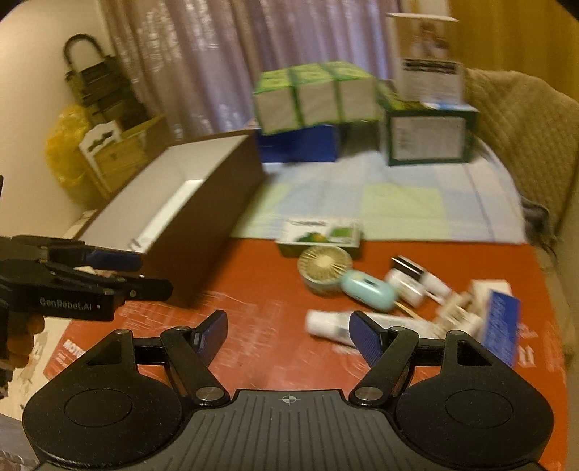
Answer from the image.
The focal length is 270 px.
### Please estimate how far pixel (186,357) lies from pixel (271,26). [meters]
1.610 meters

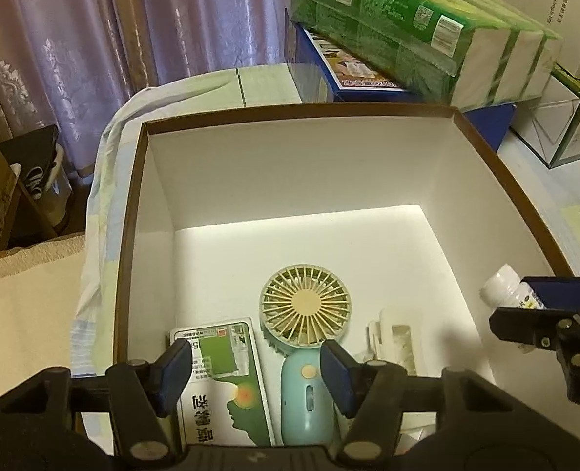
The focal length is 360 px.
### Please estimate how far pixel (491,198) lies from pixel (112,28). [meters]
1.270 meters

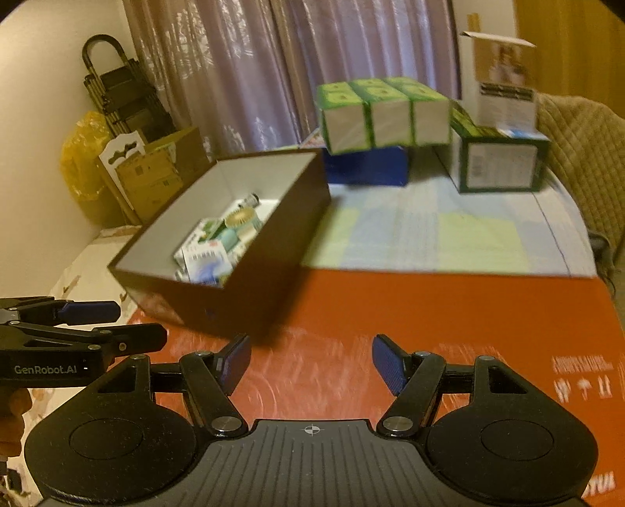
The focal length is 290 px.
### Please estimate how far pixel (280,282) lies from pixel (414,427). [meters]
0.352 meters

